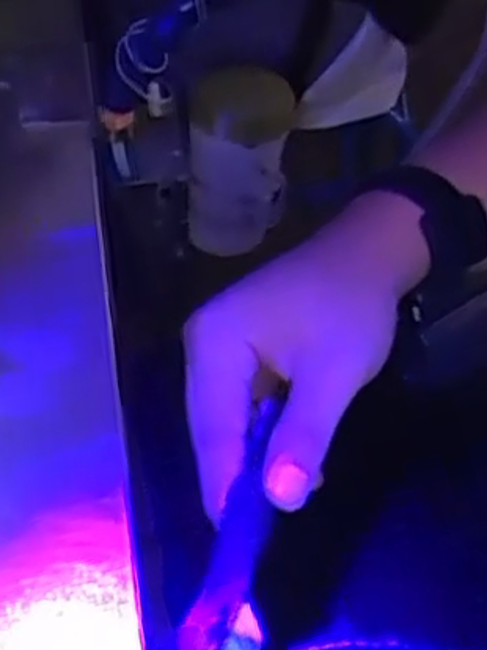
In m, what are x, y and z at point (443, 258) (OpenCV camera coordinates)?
(0.093, -0.032, 0.448)

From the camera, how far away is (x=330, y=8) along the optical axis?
0.819 m

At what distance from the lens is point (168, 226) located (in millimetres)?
700

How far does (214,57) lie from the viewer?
75.4cm

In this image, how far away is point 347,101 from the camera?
96.1 centimetres

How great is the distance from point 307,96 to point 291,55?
7.2 cm

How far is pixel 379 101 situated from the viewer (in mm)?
993

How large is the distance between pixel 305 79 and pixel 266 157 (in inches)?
8.94

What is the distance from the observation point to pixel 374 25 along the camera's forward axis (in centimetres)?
87.4

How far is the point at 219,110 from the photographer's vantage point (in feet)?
2.288

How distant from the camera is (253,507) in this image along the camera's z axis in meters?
0.374

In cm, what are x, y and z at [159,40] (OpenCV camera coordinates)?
(-5.0, -16.9, 55.8)

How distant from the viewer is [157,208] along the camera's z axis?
0.687 m

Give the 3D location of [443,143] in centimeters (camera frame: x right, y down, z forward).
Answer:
(9.5, -8.7, 45.6)
